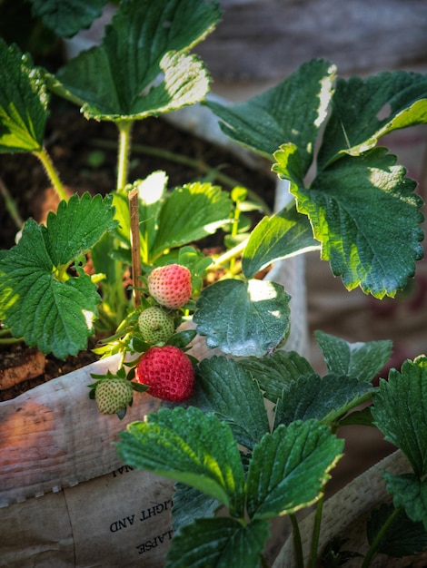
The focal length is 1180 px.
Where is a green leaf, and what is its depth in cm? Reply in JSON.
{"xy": [366, 220], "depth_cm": 61.3}
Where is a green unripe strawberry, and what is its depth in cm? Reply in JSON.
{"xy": [155, 325], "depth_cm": 58.8}
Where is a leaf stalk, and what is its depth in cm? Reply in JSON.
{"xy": [52, 172], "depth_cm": 70.0}
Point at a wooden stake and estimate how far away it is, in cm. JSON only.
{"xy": [134, 243], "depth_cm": 60.8}
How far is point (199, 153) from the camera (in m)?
0.850
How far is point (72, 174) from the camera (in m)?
0.840
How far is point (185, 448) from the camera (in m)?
0.517
